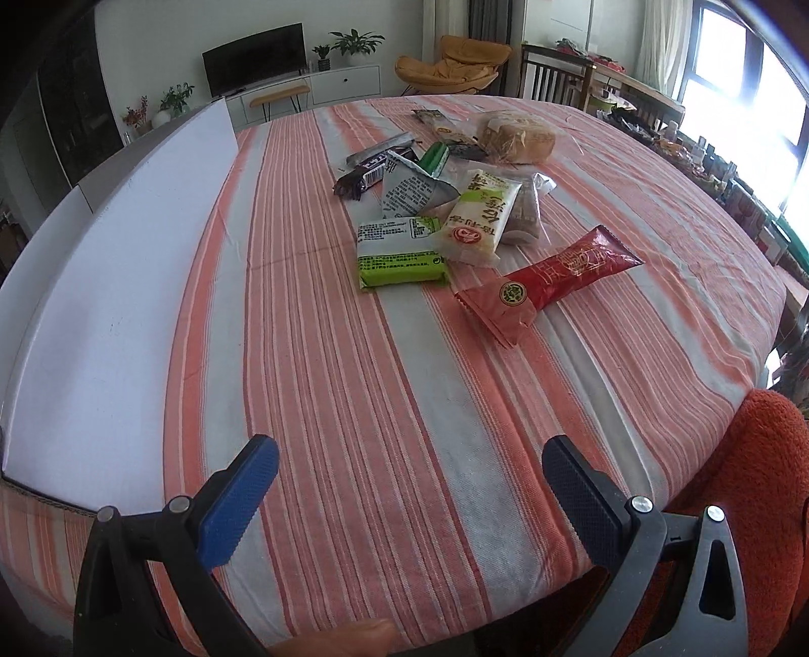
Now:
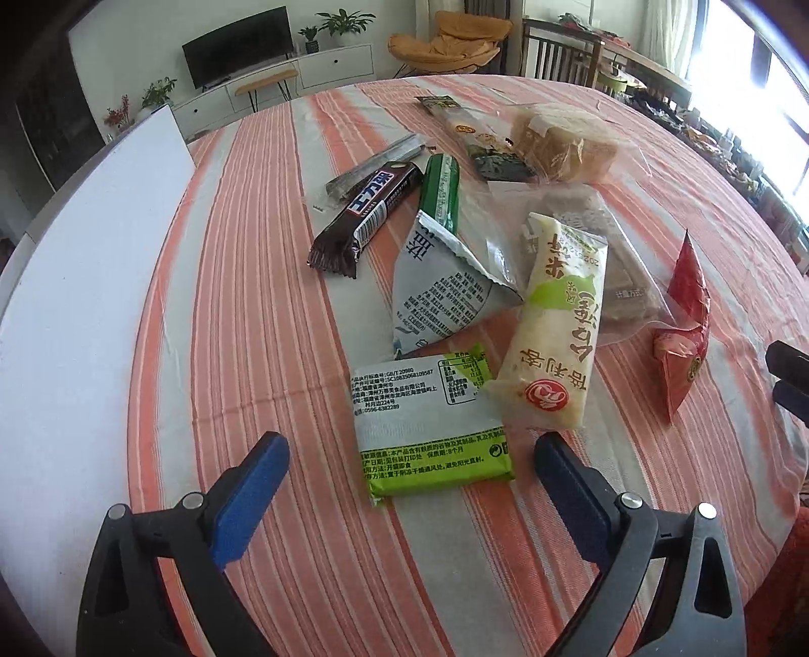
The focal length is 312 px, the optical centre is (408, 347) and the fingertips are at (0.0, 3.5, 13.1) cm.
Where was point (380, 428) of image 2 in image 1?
[371, 247]
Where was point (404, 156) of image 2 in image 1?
[400, 144]
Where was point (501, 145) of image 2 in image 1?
[468, 139]
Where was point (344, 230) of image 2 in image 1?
[356, 175]
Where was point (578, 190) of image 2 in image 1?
[523, 167]
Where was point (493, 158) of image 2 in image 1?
[460, 146]
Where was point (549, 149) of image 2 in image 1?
[501, 139]
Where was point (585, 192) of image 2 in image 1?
[528, 169]
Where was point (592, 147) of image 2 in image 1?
[532, 136]
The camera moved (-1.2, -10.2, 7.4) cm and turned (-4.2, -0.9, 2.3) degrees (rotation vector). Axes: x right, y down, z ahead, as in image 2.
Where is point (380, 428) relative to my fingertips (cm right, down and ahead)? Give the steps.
In image 1: (371, 247)
Lens distortion: small
Without the rotation = (371, 247) rotated by (4.2, 0.9, -2.3) degrees = (370, 223)
Disparity in y = 223 − 428 = -205 px
Pixels from centre = 223 − 347 = -124 px
Depth = (focal length × move down − pixels from centre × move ahead) ÷ disparity = (312 × (-10.2) − (-124) × 7.4) ÷ (-205) = (-3182.4 − (-917.6)) ÷ (-205) = -2264.8 ÷ (-205) = 11.0 cm
Right of the camera = (x − centre x) × depth ÷ focal length = (380 − 408) × 11.0 ÷ 312 = -1.0 cm
Down from the camera = (y − centre y) × depth ÷ focal length = (428 − 347) × 11.0 ÷ 312 = 2.9 cm
From the fingertips = (right, down, depth) − fingertips = (-1.0, 2.9, 11.0) − (0.0, 3.5, 13.1) = (-1.0, -0.6, -2.1) cm
If I closed now, would that point be between the fingertips? maybe
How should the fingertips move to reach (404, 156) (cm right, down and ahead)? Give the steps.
In image 1: (400, 144)
Lens distortion: too large to triangulate
Depth by eye ≈ 20.2 cm
Right of the camera ≈ -0.3 cm
Down from the camera ≈ -14.3 cm
From the fingertips = (right, down, depth) − fingertips = (-0.3, -14.3, 20.2) − (0.0, 3.5, 13.1) = (-0.3, -17.8, 7.1) cm
If I closed now, would that point be between the fingertips? no
